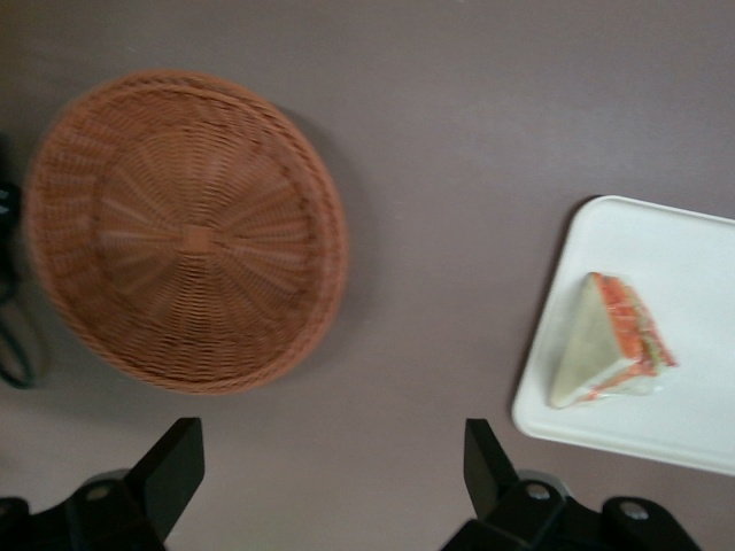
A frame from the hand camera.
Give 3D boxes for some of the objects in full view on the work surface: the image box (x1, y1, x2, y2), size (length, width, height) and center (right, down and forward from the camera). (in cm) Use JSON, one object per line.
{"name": "brown wicker basket", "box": [25, 71, 347, 394], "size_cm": [28.3, 28.1, 5.9], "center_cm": [-16.2, -3.3, 42.5]}

